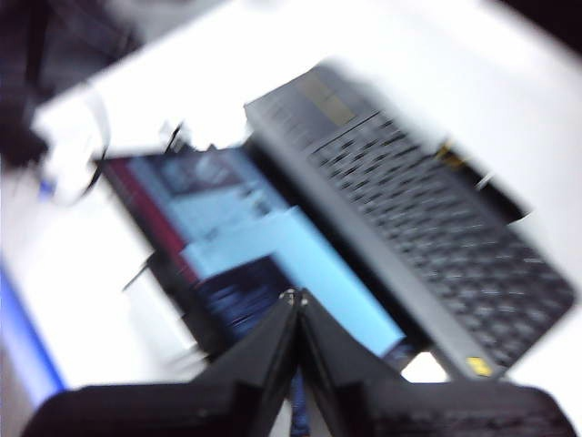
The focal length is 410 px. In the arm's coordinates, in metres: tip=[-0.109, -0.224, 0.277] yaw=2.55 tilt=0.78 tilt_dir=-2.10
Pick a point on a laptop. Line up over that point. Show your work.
Laptop: pixel (365, 228)
Going straight down, the gripper lands at: (319, 374)
Error right in the picture ≈ 0.047 m
Error up in the picture ≈ 0.126 m
Picture right, in the arm's axes = (cos(yaw), sin(yaw)) = (cos(2.55), sin(2.55)) = (-0.830, 0.558)
Picture up, in the arm's axes = (-sin(yaw), cos(yaw)) = (-0.558, -0.830)
Move = error right × picture right + error up × picture up = 0.047 × (-0.830, 0.558) + 0.126 × (-0.558, -0.830) = (-0.109, -0.078) m
New position = tip + move = (-0.109, -0.224) + (-0.109, -0.078) = (-0.218, -0.302) m
Length of the move = √((-0.109)² + (-0.078)²) = 0.134 m
Lined up to begin with (within 0.02 m)? 0.134 ≥ 0.02, so no
